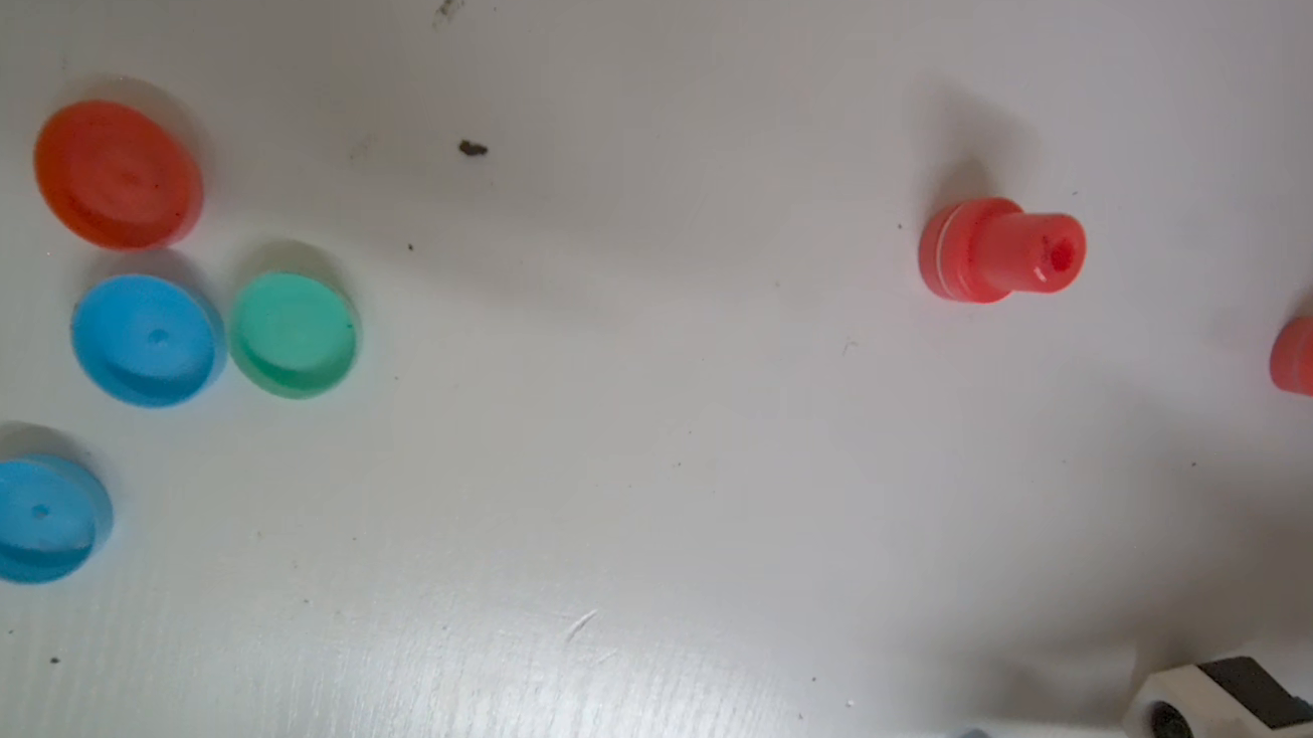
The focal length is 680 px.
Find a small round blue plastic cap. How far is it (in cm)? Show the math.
Pixel: (30, 515)
Edges: (15, 459), (46, 582)
Size in pixels = √((46 − 15)² + (582 − 459)²) = 127 px
Physical size ≈ 2.6 cm
Distance = focal length × physical size ÷ size in pixels = 680 × 2.6 ÷ 127 = 13.9 cm
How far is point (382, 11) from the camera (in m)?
0.147
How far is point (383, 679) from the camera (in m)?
0.181
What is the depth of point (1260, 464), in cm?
25.4
